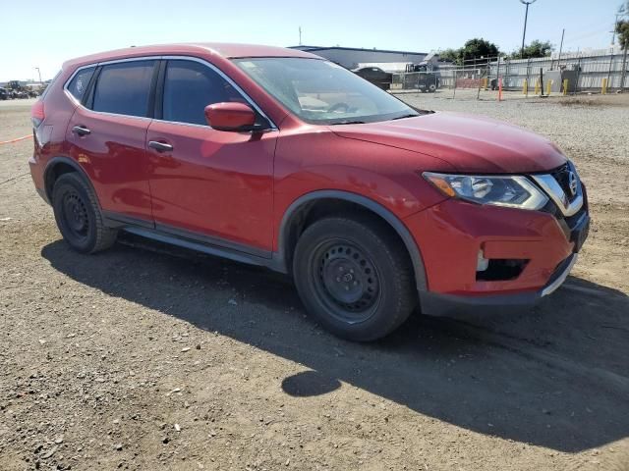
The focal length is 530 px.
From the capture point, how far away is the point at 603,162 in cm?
849

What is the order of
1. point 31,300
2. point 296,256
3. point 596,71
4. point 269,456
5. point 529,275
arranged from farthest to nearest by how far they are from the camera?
1. point 596,71
2. point 31,300
3. point 296,256
4. point 529,275
5. point 269,456

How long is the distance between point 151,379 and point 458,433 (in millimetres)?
1729

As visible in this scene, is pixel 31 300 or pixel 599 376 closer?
pixel 599 376

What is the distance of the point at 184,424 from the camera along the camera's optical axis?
8.77 feet

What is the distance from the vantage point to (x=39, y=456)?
2484mm

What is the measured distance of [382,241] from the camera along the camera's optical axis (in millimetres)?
3092

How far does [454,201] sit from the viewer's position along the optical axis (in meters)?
2.82

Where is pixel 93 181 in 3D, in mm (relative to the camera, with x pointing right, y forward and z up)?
(-1979, 4711, 489)

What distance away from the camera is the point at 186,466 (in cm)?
239

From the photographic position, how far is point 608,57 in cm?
3139

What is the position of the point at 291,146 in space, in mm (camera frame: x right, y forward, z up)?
(-148, 3359, 569)

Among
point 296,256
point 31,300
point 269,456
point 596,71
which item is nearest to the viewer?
point 269,456

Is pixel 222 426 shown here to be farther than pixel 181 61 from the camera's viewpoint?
No

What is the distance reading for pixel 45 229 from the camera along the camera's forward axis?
244 inches

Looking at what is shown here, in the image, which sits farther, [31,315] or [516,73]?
[516,73]

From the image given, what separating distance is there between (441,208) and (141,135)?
8.44ft

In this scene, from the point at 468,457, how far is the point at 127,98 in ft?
12.5

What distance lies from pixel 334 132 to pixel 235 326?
1.51 m

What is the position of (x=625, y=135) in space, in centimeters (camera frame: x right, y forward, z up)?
(673, 1137, 216)

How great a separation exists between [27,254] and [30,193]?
3.23m

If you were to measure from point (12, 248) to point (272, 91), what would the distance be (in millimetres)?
3601

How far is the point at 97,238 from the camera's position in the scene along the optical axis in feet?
16.3
